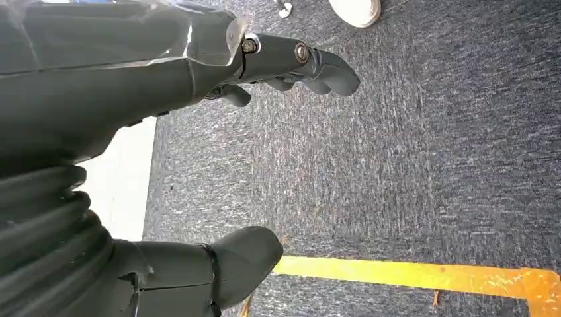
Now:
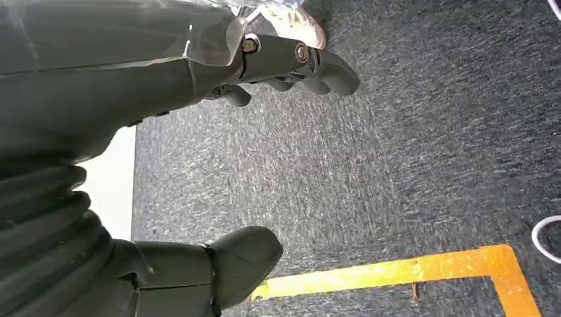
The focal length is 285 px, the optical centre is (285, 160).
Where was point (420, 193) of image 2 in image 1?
[461, 198]
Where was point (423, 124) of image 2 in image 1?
[479, 123]
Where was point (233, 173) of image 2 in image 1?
[258, 142]
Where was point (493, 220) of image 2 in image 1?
[544, 242]
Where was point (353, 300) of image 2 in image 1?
[367, 294]
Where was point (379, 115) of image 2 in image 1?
[429, 105]
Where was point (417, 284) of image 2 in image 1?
[439, 292]
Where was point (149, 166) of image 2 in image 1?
[172, 121]
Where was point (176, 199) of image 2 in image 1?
[196, 160]
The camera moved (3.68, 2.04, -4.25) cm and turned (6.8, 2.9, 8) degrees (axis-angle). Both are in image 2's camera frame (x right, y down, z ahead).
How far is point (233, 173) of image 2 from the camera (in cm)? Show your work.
In image 1: (258, 142)
Lens distortion: small
With the camera's turn undone = (258, 142) rotated by (-6.8, -2.9, -8) degrees = (243, 181)
Shift in x = 243 - 233 = 10 px
Pixels from centre = 243 - 285 = -42 px
Depth = (focal length × move right - pixels from centre × move ahead) / shift = (285 × 3.68 - (-42) × (-4.25)) / 10 = (1048.8 - 178.5) / 10 = 870.3 / 10 = 87.0 cm
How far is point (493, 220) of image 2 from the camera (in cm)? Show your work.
In image 1: (544, 242)
Lens distortion: small
With the camera's turn undone = (544, 242) rotated by (-6.8, -2.9, -8) degrees = (538, 239)
Shift in x = 538 - 493 = 45 px
Pixels from centre = 538 - 285 = 253 px
Depth = (focal length × move right - pixels from centre × move ahead) / shift = (285 × 3.68 - 253 × (-4.25)) / 45 = (1048.8 - (-1075.25)) / 45 = 2124.05 / 45 = 47.2 cm
